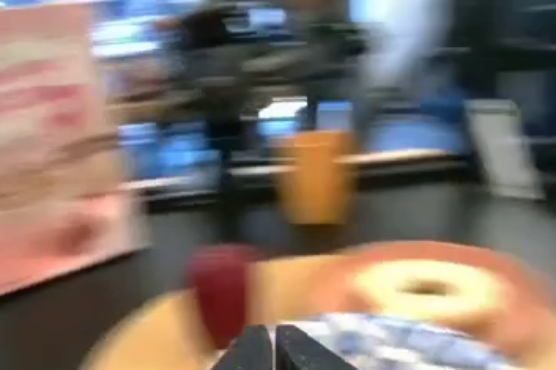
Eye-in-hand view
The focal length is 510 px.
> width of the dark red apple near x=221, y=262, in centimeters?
4.1 centimeters.
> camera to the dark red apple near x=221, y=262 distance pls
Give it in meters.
0.381 meters.
